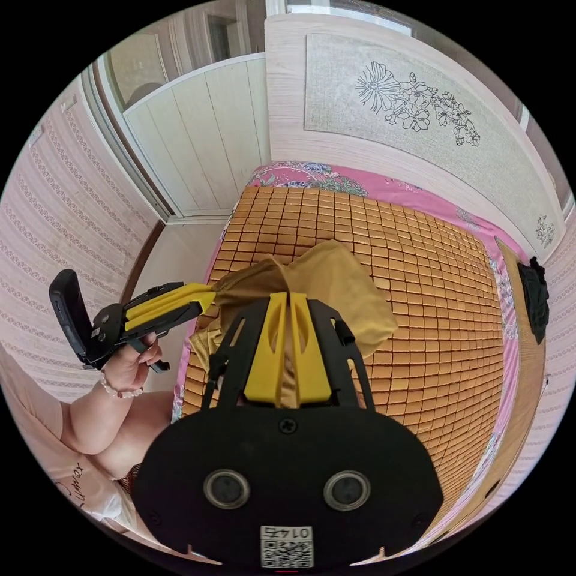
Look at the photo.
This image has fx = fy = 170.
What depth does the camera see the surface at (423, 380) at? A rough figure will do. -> ~0.24 m
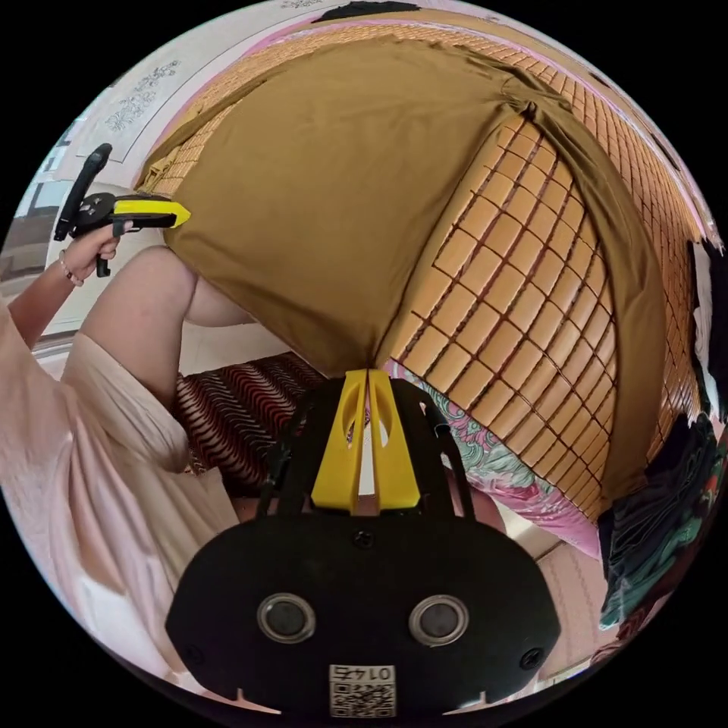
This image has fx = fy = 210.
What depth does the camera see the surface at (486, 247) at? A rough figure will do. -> ~0.14 m
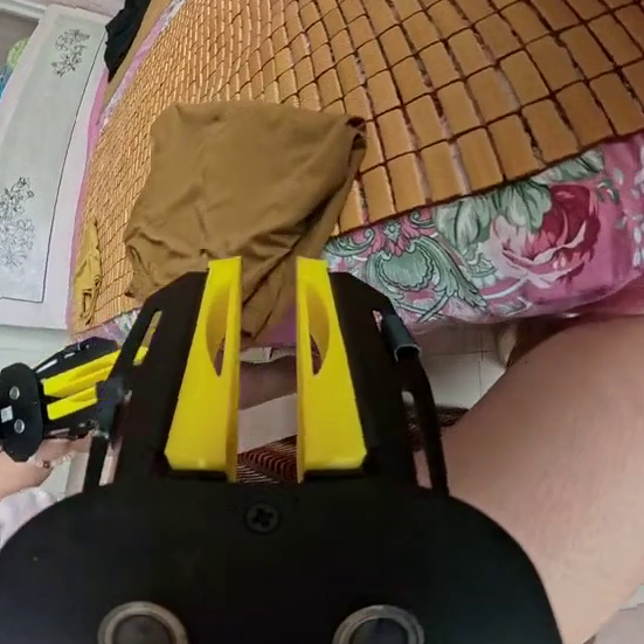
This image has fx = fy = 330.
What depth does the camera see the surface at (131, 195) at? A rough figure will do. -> ~0.59 m
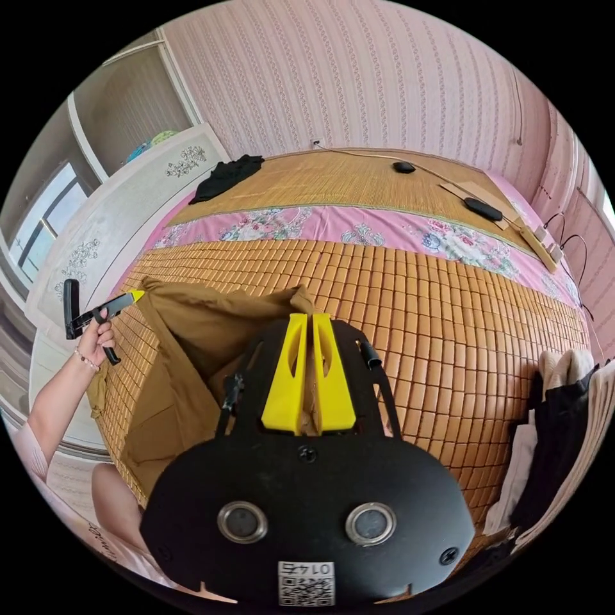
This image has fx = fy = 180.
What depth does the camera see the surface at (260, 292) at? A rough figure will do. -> ~0.39 m
